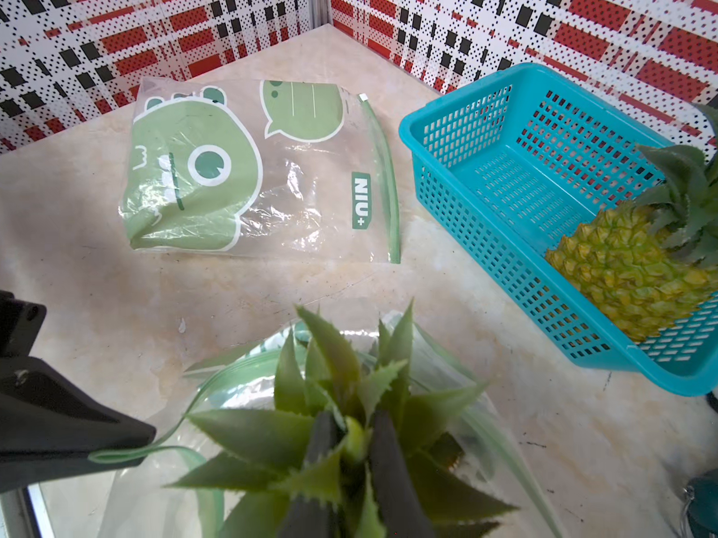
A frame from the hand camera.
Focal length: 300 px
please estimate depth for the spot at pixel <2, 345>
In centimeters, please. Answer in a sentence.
In camera coordinates, the spot at pixel <2, 345> has a depth of 13 centimeters.
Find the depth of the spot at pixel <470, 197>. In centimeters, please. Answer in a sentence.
The range from the camera to the spot at pixel <470, 197> is 31 centimeters.
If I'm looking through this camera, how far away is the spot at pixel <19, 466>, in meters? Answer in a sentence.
The distance from the camera to the spot at pixel <19, 466> is 0.11 meters.
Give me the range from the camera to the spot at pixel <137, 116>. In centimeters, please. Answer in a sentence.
The estimated depth of the spot at pixel <137, 116> from the camera is 32 centimeters.
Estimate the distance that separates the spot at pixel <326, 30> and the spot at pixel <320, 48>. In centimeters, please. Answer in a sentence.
Going straight from the spot at pixel <326, 30> to the spot at pixel <320, 48> covers 7 centimeters.
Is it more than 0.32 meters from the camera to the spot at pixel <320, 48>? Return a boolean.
True
